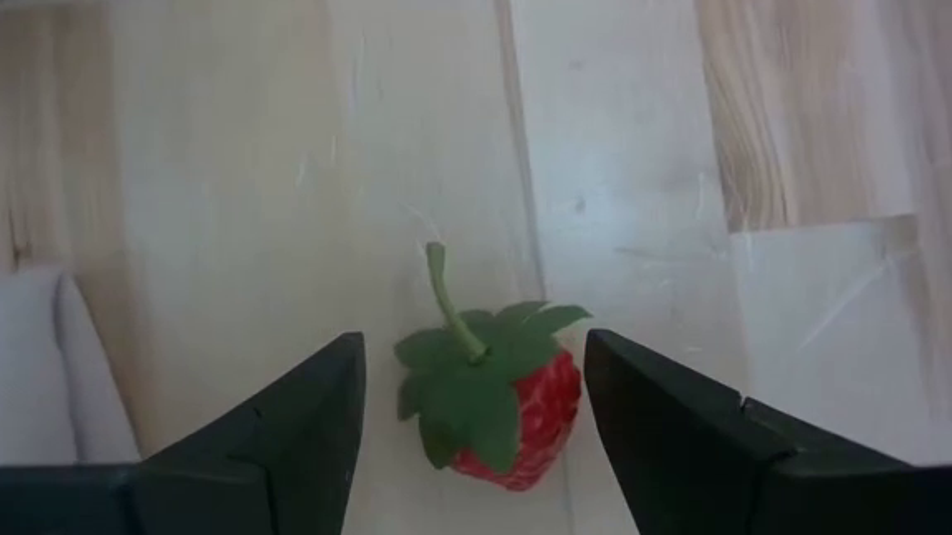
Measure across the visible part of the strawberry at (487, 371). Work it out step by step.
Actual span ≈ 4.0 cm
Edges: (398, 343), (578, 400)
Span in pixels = √((578 - 398)² + (400 - 343)²) = 189 px
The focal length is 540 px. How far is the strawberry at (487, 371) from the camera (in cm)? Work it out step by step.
Distance from the camera = focal length · actual span / span in pixels = 540 · 4.0 / 189 = 11.4 cm
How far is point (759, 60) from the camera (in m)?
0.127
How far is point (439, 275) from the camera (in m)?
0.123
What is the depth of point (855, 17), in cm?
12.8
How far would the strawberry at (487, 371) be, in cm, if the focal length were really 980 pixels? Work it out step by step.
Distance from the camera = focal length · actual span / span in pixels = 980 · 4.0 / 189 = 20.7 cm
